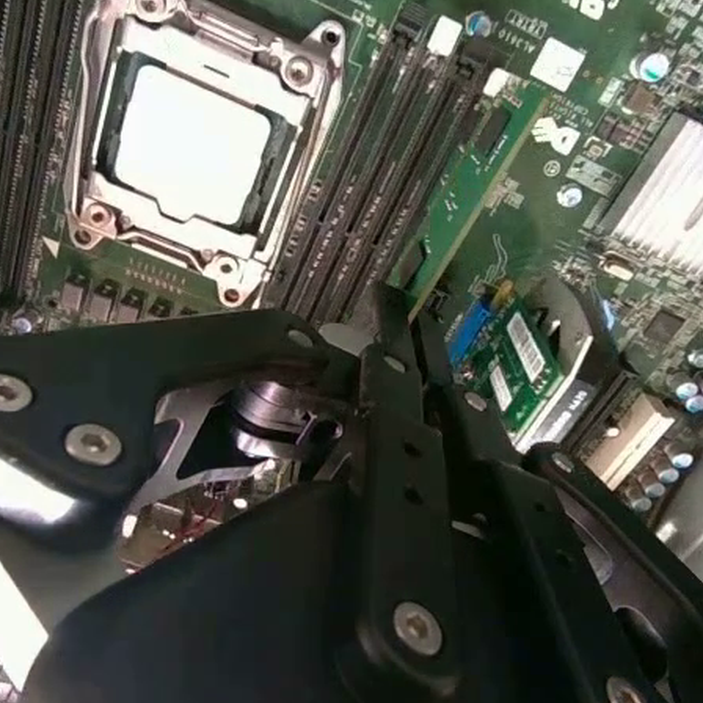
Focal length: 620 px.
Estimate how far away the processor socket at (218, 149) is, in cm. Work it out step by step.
True size ≈ 7.6 cm
Edge pixels: (79, 120), (312, 170)
Apparent size = √((312 − 79)² + (170 − 120)²) = 238 px
Depth = focal length × true size ÷ apparent size = 620 × 7.6 ÷ 238 = 19.8 cm
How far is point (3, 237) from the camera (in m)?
0.222
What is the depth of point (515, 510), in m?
0.093
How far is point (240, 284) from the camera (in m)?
0.227
